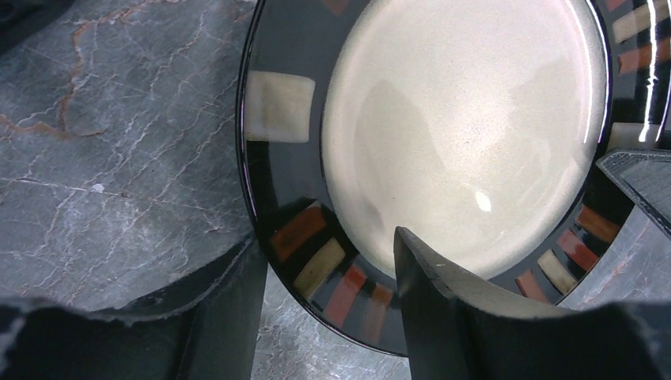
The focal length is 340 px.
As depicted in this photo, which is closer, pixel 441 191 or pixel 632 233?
pixel 441 191

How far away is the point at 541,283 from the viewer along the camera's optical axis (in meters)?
0.194

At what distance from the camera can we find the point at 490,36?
153mm

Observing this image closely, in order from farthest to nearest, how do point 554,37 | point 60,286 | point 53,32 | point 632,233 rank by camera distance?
point 632,233 → point 554,37 → point 60,286 → point 53,32

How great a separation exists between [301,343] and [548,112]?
0.174m

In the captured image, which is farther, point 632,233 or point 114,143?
point 632,233

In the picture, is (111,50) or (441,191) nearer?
(111,50)

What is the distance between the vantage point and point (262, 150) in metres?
0.122

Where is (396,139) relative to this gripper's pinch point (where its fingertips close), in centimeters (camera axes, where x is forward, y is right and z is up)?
(0.1, 2.6, 4.1)

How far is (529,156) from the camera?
0.584 feet

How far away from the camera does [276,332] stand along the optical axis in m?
0.167

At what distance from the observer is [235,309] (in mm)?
88

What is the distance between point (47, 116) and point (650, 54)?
26.6 centimetres

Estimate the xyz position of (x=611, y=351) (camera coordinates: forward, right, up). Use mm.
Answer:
(36, 29, -17)

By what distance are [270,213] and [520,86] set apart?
0.134m

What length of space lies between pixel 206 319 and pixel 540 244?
0.189 metres

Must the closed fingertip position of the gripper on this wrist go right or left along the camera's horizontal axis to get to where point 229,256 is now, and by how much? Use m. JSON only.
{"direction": "left", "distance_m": 0.032}

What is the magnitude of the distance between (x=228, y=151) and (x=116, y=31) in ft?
0.177

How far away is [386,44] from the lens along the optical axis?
13.8 cm

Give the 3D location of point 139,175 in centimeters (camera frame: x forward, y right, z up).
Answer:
(12.9, -7.6, 0.6)

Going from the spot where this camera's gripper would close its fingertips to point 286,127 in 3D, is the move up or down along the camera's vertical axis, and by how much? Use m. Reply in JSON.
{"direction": "up", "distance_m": 0.042}

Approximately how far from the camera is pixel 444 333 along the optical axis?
0.259 feet

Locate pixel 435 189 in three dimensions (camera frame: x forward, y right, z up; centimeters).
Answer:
(16.5, 4.6, 0.1)

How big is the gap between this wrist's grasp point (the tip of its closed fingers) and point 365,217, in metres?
0.016

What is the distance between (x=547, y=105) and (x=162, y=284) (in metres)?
0.201

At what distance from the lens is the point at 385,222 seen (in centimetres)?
15.9

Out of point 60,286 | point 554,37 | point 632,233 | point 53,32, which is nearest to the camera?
point 53,32
